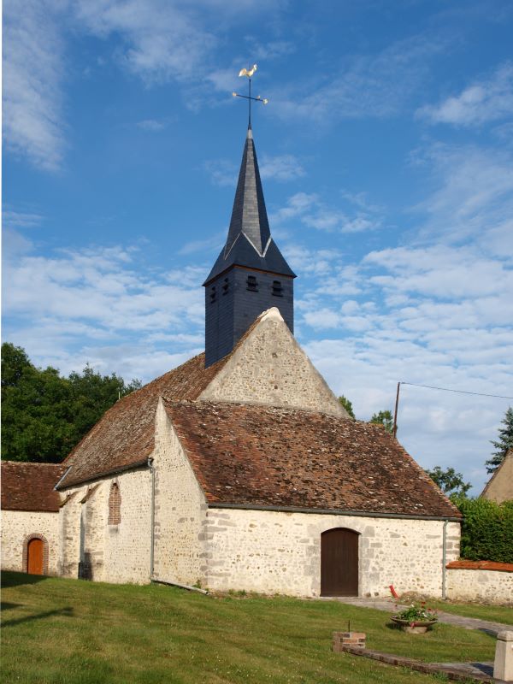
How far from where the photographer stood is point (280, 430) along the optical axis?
900 inches

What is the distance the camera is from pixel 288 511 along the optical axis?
19.7 metres

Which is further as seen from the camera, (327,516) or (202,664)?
(327,516)

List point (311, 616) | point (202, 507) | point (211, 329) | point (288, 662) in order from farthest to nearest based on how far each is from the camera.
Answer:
point (211, 329) > point (202, 507) > point (311, 616) > point (288, 662)

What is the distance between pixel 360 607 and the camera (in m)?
18.0

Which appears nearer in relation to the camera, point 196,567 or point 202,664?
point 202,664

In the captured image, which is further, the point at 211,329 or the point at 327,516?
the point at 211,329

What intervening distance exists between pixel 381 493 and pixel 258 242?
10625mm

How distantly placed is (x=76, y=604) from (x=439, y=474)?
4169 cm

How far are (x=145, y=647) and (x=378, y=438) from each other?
1575 centimetres

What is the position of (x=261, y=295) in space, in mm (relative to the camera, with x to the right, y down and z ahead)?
(167, -1656, 26781)

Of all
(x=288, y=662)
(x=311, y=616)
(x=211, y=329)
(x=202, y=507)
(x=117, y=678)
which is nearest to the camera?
(x=117, y=678)

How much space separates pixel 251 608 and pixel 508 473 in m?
18.8

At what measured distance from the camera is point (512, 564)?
20.4 metres

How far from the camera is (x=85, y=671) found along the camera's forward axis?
847cm

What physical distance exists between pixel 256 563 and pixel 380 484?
4.97m

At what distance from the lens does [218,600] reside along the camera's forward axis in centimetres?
1703

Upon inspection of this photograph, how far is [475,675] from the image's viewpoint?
9.88 m

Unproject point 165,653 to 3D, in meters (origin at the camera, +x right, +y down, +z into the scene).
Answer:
(-1.20, 4.12, 9.97)

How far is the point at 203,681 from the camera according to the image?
8711 millimetres

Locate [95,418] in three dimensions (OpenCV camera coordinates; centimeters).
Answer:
(-858, 407, 4012)

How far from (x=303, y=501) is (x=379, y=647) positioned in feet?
25.3

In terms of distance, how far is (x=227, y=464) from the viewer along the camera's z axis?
20.2 metres
